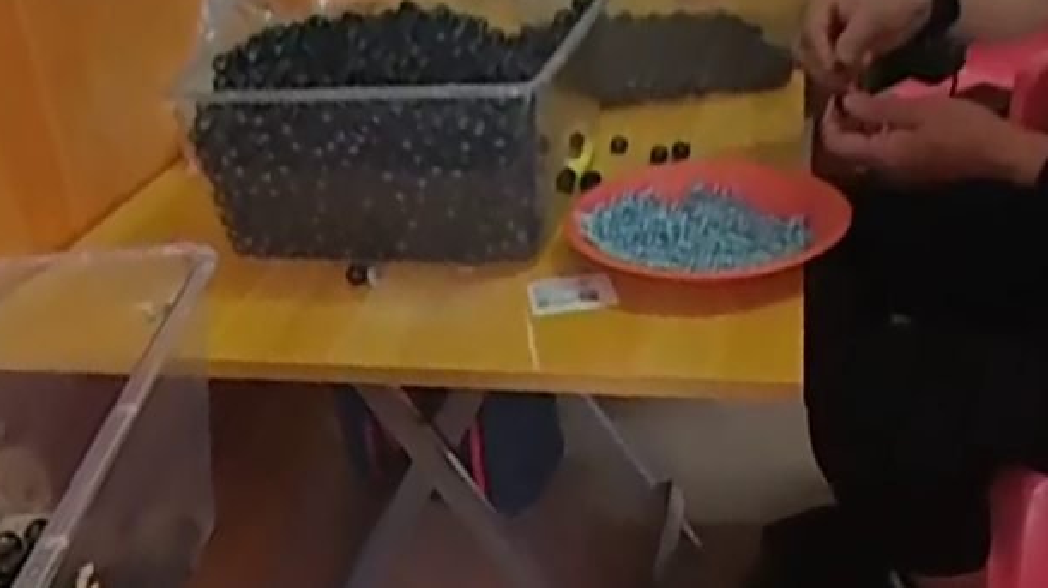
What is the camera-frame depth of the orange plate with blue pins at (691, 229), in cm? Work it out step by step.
Opposite edges: (569, 220), (852, 220)
True size across the view ≈ 20.8 cm
Apparent size = 852 − 569 = 283 px
Focal length ≈ 1150 px
Distance from the camera = focal length × true size ÷ apparent size = 1150 × 20.8 ÷ 283 = 84.5 cm
